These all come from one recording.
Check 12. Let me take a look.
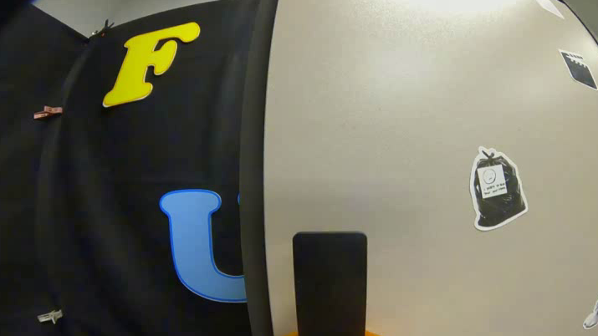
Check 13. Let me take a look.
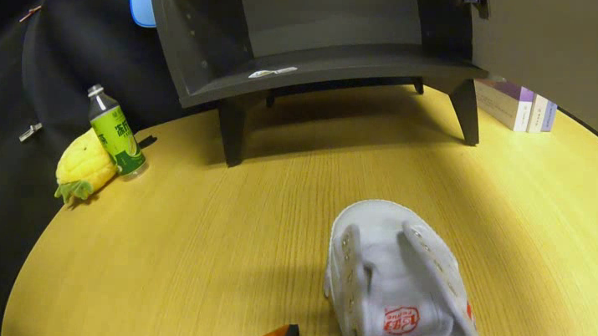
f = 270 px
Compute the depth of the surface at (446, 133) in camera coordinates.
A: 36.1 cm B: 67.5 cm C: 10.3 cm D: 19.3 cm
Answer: A: 36.1 cm
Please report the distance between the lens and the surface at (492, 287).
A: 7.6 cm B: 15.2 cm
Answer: B: 15.2 cm
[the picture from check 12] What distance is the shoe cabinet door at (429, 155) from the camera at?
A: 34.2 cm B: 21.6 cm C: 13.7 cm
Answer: C: 13.7 cm
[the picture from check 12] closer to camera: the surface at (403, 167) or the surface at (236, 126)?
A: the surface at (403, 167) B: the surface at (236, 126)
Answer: A: the surface at (403, 167)
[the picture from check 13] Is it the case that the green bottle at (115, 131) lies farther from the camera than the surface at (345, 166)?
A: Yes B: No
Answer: A: Yes
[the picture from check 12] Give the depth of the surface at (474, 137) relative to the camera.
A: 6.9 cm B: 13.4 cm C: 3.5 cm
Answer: B: 13.4 cm
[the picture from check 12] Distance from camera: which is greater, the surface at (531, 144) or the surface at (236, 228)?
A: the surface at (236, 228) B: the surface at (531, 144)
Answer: A: the surface at (236, 228)
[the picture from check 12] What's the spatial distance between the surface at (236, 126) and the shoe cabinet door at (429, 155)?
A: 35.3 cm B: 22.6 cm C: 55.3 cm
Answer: C: 55.3 cm
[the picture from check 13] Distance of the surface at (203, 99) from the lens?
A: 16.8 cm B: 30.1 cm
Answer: B: 30.1 cm
